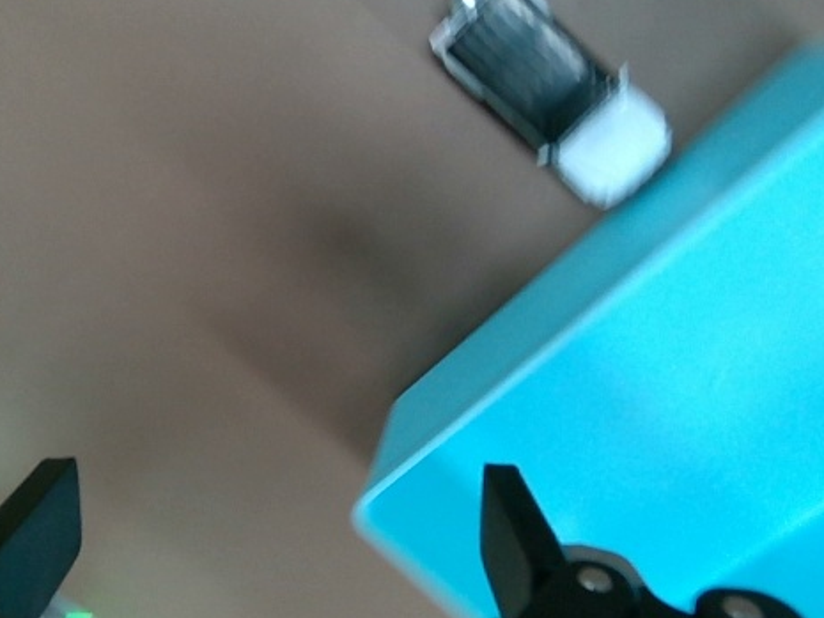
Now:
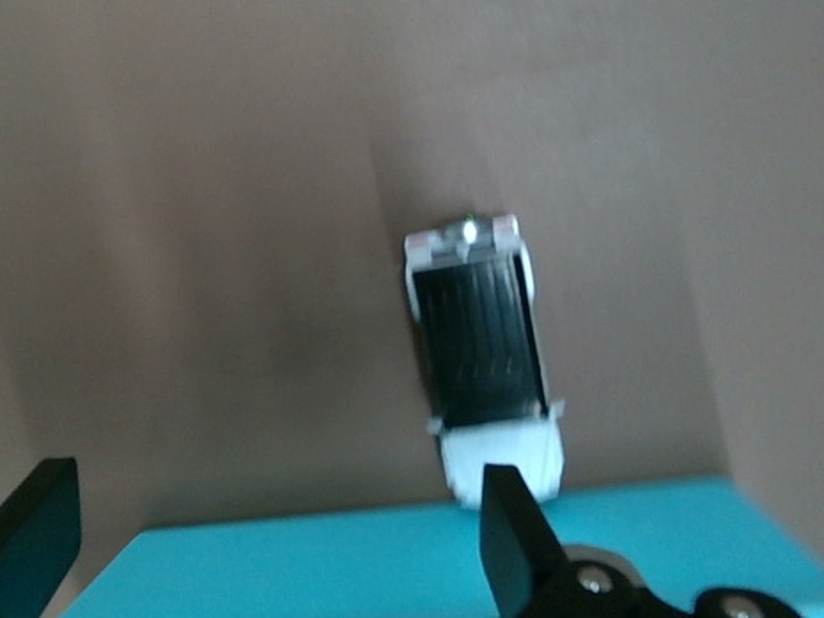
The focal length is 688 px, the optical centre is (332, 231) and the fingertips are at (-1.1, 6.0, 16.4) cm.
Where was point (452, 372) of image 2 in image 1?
[522, 101]
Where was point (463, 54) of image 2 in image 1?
out of view
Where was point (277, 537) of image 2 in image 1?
[489, 325]
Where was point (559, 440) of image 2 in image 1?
[645, 97]
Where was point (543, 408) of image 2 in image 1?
[609, 80]
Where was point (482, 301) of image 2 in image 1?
[509, 33]
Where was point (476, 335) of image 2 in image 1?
[520, 61]
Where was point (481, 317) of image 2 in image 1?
[514, 42]
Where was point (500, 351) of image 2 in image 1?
[547, 60]
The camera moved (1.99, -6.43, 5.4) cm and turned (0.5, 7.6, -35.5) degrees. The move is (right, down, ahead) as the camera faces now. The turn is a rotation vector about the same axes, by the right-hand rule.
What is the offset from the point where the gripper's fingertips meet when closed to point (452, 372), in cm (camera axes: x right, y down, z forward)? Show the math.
Match in image 1: (522, 101)
Lens distortion: small
Without the rotation = (522, 101) rotated by (-0.5, -7.6, 35.5) degrees = (469, 214)
Parallax in y = 214 - 372 = -158 px
Pixels from centre = 214 - 231 = -17 px
Depth = (focal length * move down - pixels from centre * move ahead) / parallax = (688 * (-6.43) - (-17) * 5.4) / (-158) = (-4423.84 - (-91.8)) / (-158) = -4332.04 / (-158) = 27.4 cm
Right of the camera = (x - centre x) * depth / focal length = (452 - 332) * 27.4 / 688 = 4.8 cm
Down from the camera = (y - centre y) * depth / focal length = (372 - 231) * 27.4 / 688 = 5.6 cm
From the fingertips = (right, down, depth) - fingertips = (4.8, 5.6, 27.4) - (-1.1, 6.0, 16.4) = (5.9, -0.4, 11.0) cm
Would the fingertips close on that exact spot? no
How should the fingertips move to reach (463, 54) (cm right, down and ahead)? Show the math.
Match in image 1: out of view, so can't triangulate
Estimated depth: about 29.6 cm
Right of the camera = (x - centre x) * depth / focal length = (463 - 332) * 29.6 / 688 = 5.6 cm
Down from the camera = (y - centre y) * depth / focal length = (54 - 231) * 29.6 / 688 = -7.6 cm
From the fingertips = (right, down, depth) - fingertips = (5.6, -7.6, 29.6) - (-1.1, 6.0, 16.4) = (6.7, -13.6, 13.2) cm
Would the fingertips close on that exact spot? no
